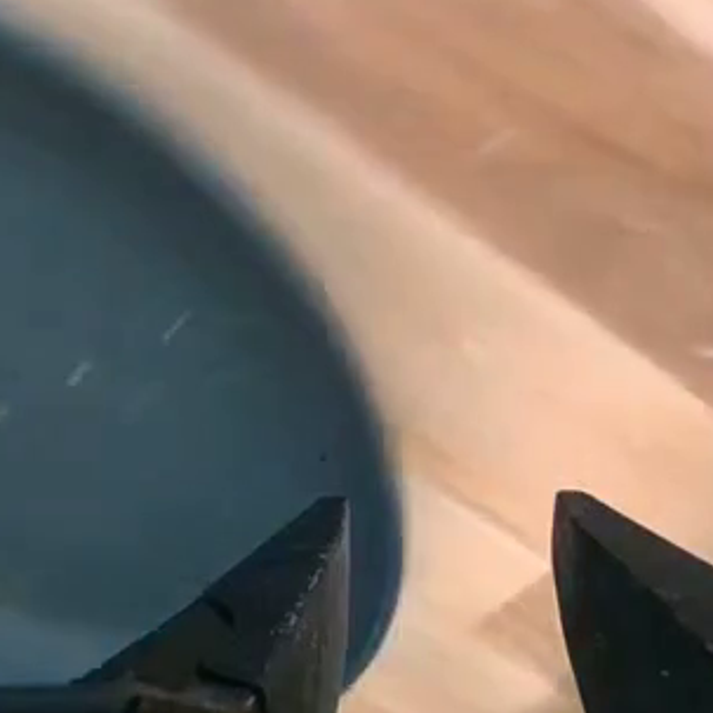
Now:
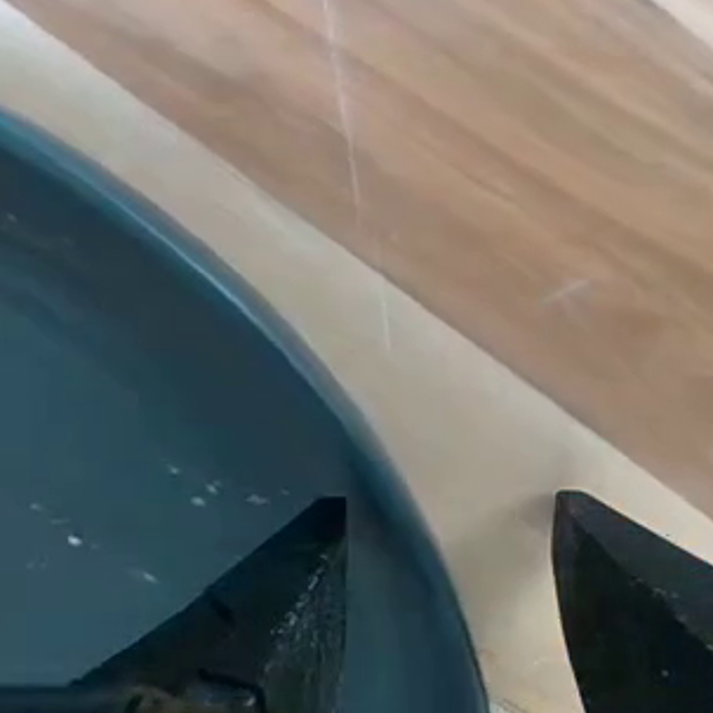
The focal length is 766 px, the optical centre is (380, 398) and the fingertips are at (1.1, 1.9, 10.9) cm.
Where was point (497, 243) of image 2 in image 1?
[434, 108]
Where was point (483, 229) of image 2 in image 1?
[422, 96]
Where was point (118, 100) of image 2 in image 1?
[138, 0]
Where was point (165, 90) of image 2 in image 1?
out of view
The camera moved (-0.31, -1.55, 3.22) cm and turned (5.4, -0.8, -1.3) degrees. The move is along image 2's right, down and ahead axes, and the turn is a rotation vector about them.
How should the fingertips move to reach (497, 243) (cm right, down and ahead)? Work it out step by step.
In image 1: (434, 108)
Lens distortion: small
Corrected for the turn = (434, 108) rotated by (-5.4, 0.8, 1.3) degrees = (449, 189)
Disparity in y = 189 - 243 = -54 px
Pixels from centre = 189 - 398 = -209 px
Depth = (focal length * move down - pixels from centre * move ahead) / disparity = (766 * (-1.55) - (-209) * 3.22) / (-54) = (-1187.3 - (-672.98)) / (-54) = -514.32 / (-54) = 9.5 cm
Right of the camera = (x - centre x) * depth / focal length = (497 - 380) * 9.5 / 766 = 1.5 cm
Down from the camera = (y - centre y) * depth / focal length = (243 - 398) * 9.5 / 766 = -1.9 cm
From the fingertips = (right, down, depth) - fingertips = (1.5, -1.9, 9.5) - (1.1, 1.9, 10.9) = (0.4, -3.8, -1.4) cm
Between the fingers? no
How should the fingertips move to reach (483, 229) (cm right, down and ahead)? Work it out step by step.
In image 1: (422, 96)
Lens distortion: small
Corrected for the turn = (422, 96) rotated by (-5.4, 0.8, 1.3) degrees = (437, 178)
Disparity in y = 178 - 229 = -51 px
Pixels from centre = 178 - 398 = -220 px
Depth = (focal length * move down - pixels from centre * move ahead) / disparity = (766 * (-1.55) - (-220) * 3.22) / (-51) = (-1187.3 - (-708.4)) / (-51) = -478.9 / (-51) = 9.4 cm
Right of the camera = (x - centre x) * depth / focal length = (483 - 380) * 9.4 / 766 = 1.3 cm
Down from the camera = (y - centre y) * depth / focal length = (229 - 398) * 9.4 / 766 = -2.1 cm
From the fingertips = (right, down, depth) - fingertips = (1.3, -2.1, 9.4) - (1.1, 1.9, 10.9) = (0.2, -4.0, -1.5) cm
Between the fingers? no
